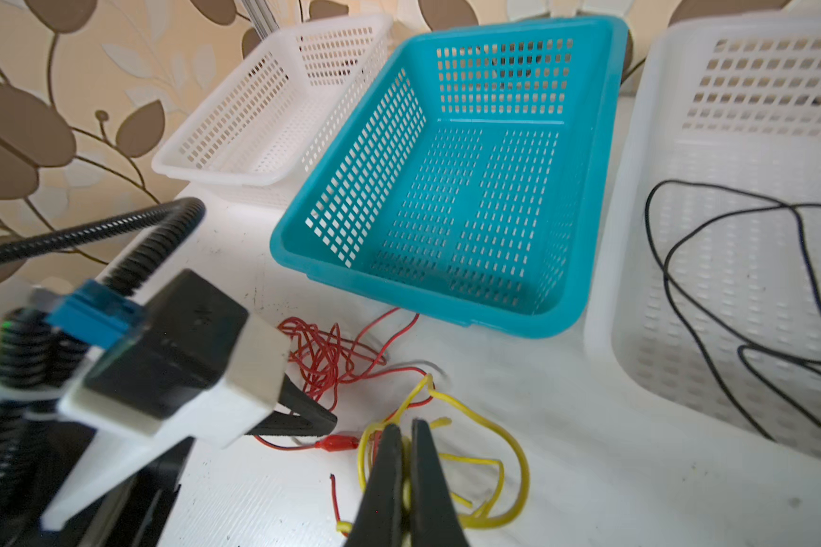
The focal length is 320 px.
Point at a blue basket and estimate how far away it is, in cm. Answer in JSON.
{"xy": [442, 215], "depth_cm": 38.9}
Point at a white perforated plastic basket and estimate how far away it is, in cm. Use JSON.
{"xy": [249, 144], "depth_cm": 55.9}
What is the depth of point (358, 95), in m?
0.437
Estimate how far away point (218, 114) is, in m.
0.514
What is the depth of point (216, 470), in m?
0.305
